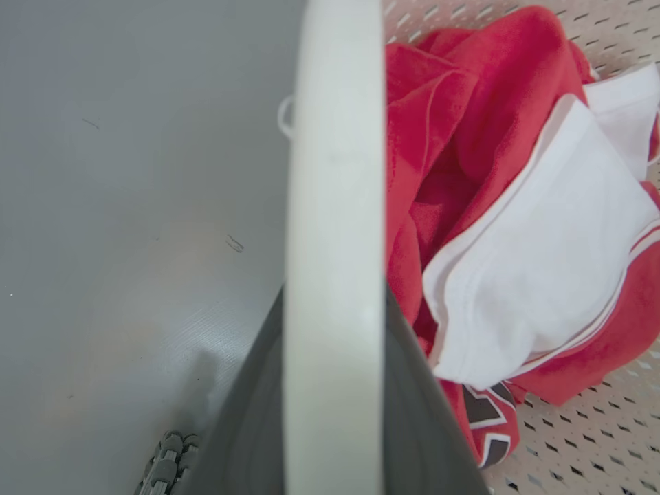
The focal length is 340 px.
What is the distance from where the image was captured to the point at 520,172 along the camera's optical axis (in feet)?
0.37

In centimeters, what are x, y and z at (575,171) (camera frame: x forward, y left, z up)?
(12.4, -9.2, 2.9)

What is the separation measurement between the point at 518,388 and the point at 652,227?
10.3 centimetres

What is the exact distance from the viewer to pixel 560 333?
0.14m

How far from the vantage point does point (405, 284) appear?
4.53 inches

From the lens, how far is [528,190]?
0.382 feet

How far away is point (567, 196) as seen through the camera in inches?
5.04

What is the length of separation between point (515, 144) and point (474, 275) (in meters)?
0.05

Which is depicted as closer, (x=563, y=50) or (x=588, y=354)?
(x=563, y=50)

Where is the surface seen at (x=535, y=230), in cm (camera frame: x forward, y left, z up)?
(12.9, -7.9, 0.7)

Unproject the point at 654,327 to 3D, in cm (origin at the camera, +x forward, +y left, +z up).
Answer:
(16.6, -16.5, -4.1)

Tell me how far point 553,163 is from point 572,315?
0.07 metres

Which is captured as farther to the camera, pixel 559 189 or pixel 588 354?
pixel 588 354

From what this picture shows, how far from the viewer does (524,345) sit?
5.27 inches

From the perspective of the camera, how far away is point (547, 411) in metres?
0.19

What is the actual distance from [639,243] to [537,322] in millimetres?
75

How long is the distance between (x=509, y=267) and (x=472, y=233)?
2.3cm

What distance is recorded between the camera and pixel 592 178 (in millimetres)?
130

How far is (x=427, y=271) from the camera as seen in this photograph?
119mm

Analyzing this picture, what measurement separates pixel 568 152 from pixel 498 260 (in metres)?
0.04
